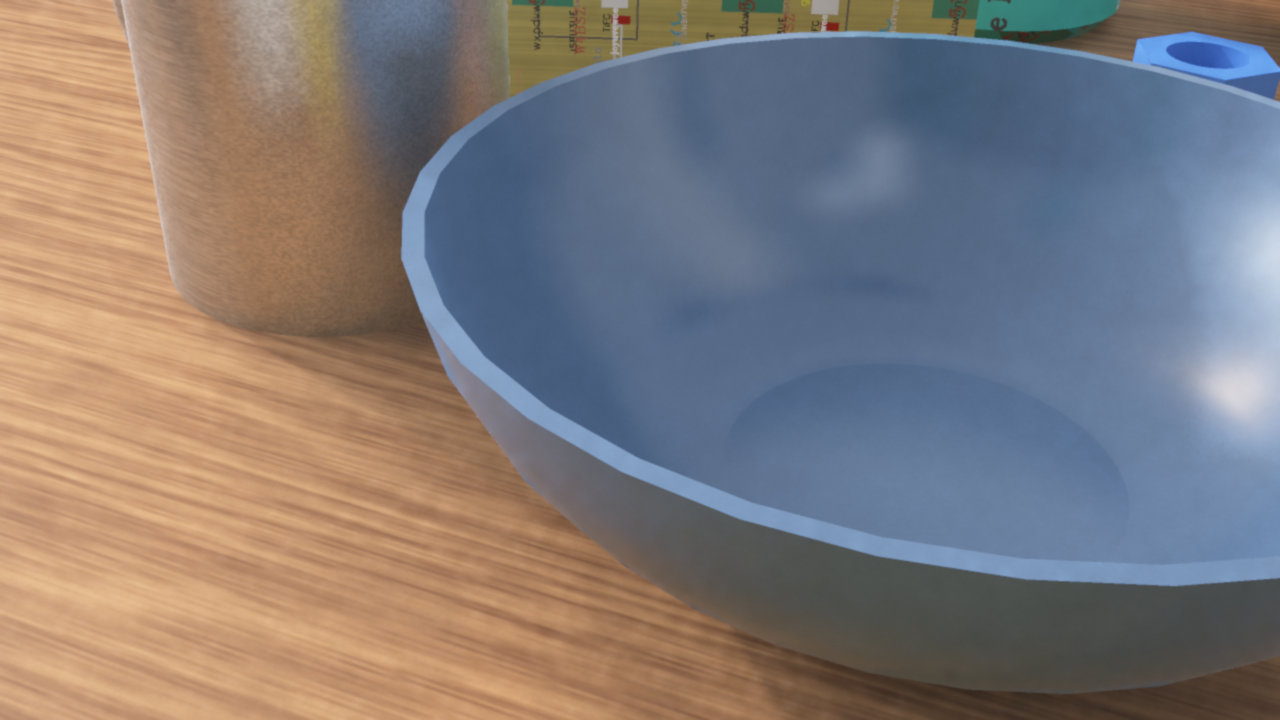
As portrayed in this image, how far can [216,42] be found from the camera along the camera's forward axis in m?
0.229

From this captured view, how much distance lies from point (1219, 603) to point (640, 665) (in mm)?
80

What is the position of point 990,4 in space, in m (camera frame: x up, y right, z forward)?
(0.103, 0.102, 0.398)

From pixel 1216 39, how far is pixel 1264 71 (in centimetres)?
2.4

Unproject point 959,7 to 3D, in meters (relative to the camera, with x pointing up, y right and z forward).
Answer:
(0.085, 0.077, 0.329)

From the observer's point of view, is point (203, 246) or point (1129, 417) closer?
point (1129, 417)

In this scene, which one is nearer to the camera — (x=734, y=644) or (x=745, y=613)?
(x=745, y=613)

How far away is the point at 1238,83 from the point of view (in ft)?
1.119

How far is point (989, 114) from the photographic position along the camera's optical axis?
0.857 ft

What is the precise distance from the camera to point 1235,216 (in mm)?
239

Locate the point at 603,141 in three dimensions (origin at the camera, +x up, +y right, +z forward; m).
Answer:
(0.039, -0.006, 0.244)

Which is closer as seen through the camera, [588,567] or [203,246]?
[588,567]

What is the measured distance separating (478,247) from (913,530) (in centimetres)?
7.9

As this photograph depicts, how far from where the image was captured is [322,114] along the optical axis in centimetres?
23.5

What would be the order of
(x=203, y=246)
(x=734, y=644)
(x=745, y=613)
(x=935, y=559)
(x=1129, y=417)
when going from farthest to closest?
(x=203, y=246) > (x=1129, y=417) > (x=734, y=644) > (x=745, y=613) > (x=935, y=559)

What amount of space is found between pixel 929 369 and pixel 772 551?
0.116 m

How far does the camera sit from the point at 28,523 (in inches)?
8.23

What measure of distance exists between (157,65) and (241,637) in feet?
0.349

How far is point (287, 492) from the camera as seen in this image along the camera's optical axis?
217mm

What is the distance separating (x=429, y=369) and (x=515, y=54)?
0.118m

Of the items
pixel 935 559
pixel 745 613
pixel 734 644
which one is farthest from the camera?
pixel 734 644

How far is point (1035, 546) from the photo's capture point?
0.204 metres

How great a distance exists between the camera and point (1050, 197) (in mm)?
257
